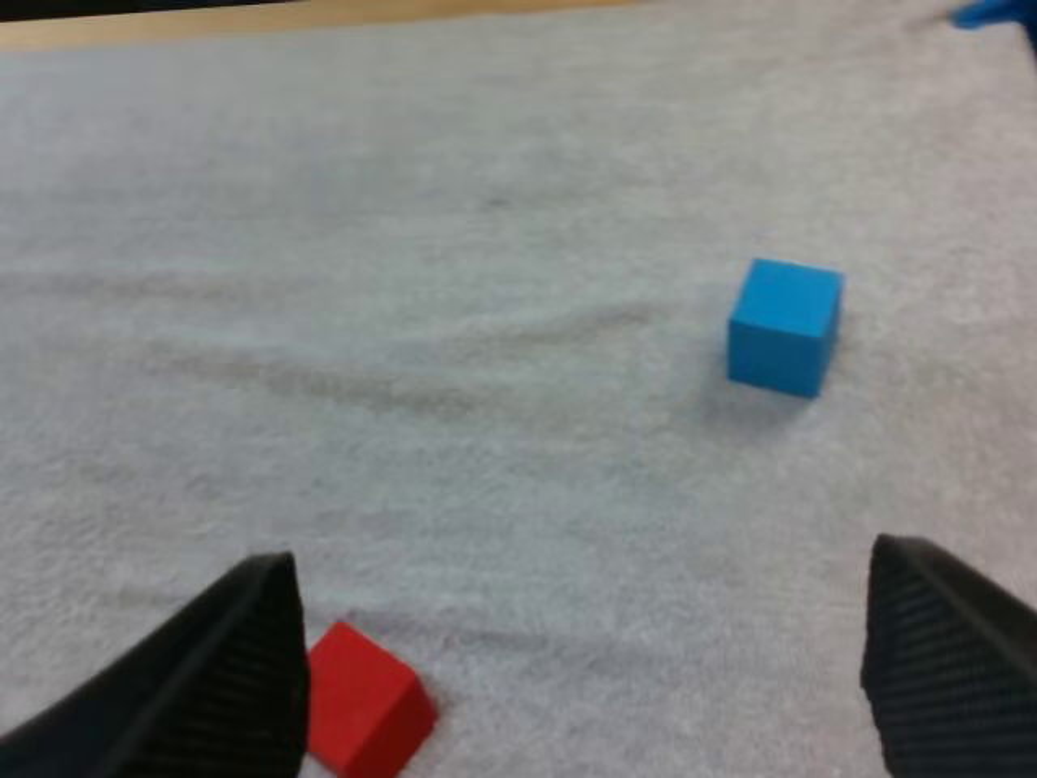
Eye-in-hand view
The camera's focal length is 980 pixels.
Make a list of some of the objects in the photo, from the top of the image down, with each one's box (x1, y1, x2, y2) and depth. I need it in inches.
1. blue cube: [728, 259, 844, 397]; 16.3 in
2. red cube: [308, 622, 436, 778]; 13.2 in

